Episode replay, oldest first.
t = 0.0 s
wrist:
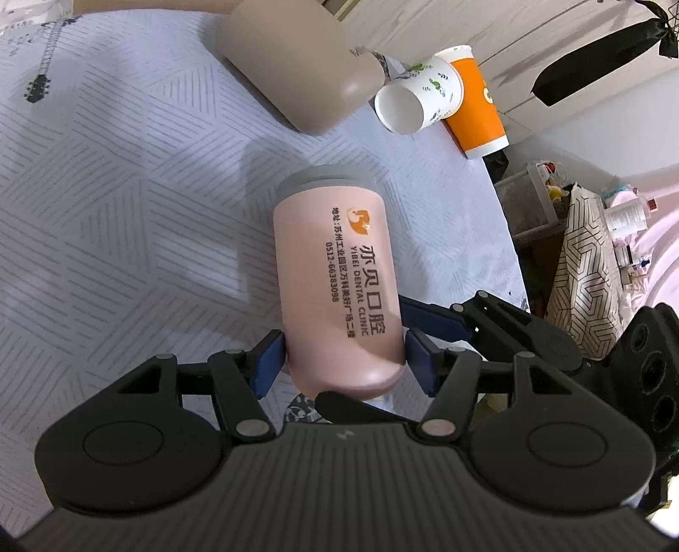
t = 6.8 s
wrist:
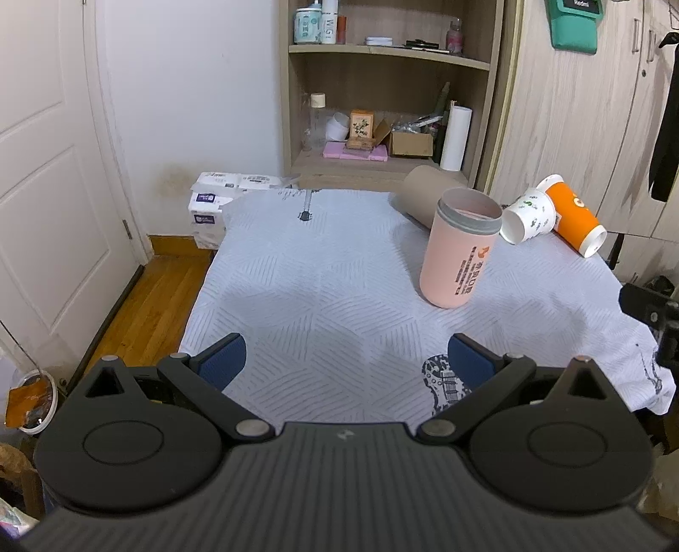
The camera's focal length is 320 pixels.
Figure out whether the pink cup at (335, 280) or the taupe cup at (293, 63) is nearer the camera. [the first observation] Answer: The pink cup.
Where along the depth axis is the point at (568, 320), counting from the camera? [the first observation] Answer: About 23.8 in.
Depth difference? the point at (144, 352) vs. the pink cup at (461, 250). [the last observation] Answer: About 29.7 in.
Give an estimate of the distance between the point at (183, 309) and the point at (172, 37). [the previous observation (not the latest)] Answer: About 8.0 in.
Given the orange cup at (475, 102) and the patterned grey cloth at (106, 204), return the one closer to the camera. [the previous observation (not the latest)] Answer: The patterned grey cloth.
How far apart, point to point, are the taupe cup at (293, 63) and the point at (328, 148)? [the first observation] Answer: About 3.1 in.
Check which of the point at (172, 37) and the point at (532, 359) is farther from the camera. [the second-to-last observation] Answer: The point at (172, 37).
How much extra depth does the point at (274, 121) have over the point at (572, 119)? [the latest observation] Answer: About 18.8 in.
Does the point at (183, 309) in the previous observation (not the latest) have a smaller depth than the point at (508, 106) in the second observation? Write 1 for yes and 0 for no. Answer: 1
